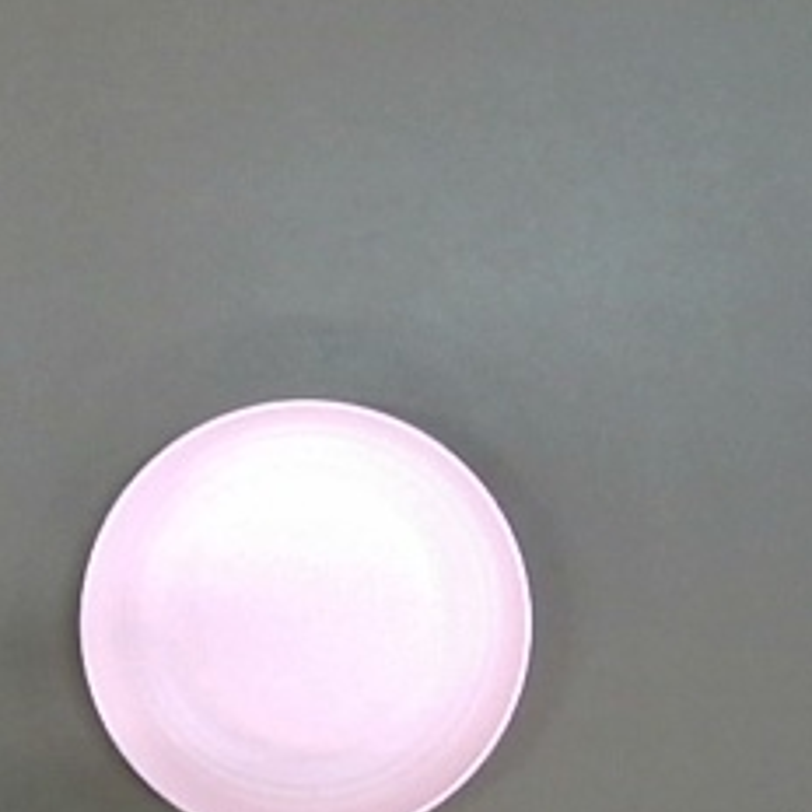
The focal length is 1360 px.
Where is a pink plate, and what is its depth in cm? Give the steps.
Location: (309, 586)
Edges: (82, 623), (530, 623)
Size in pixels = 530 − 82 = 448 px
Physical size ≈ 19.7 cm
Depth = focal length × physical size / size in pixels = 1360 × 19.7 / 448 = 59.8 cm
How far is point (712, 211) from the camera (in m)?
0.60
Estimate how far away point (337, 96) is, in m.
0.60
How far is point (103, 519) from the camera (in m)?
0.61
